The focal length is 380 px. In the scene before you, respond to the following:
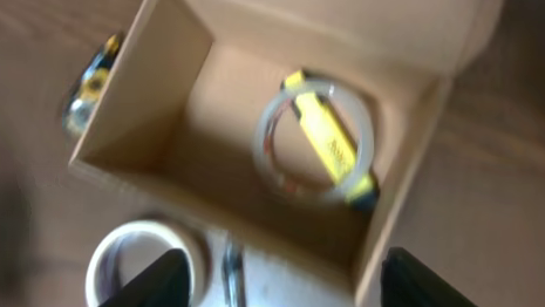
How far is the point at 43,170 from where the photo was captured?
352mm

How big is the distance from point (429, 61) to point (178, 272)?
0.174 metres

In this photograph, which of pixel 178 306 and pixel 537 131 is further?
pixel 537 131

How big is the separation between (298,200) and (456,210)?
0.392 feet

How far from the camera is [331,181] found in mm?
299

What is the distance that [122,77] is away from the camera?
0.810 ft

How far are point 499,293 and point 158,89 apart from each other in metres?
0.292

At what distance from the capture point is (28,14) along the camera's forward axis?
14.68 inches

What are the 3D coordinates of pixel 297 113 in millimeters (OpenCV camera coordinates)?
(20, -32, 301)

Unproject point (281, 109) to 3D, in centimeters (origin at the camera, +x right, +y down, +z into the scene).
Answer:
(0.8, -3.6, 31.1)

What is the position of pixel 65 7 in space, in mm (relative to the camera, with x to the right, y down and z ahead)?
(-200, -141, 366)

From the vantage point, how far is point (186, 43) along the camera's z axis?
0.296 m

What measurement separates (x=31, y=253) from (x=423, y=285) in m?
0.371

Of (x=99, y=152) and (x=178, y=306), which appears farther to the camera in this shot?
(x=99, y=152)

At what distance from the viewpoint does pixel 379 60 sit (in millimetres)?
221

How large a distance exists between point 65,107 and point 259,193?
0.661 feet

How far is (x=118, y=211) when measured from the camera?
1.095 ft

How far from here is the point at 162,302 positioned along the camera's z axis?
0.254ft

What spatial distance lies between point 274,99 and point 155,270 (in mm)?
238

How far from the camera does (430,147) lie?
0.290 metres

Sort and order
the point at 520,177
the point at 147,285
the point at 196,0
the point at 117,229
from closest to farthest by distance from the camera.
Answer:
the point at 147,285
the point at 196,0
the point at 520,177
the point at 117,229

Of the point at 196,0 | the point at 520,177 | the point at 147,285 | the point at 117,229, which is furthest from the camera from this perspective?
the point at 117,229
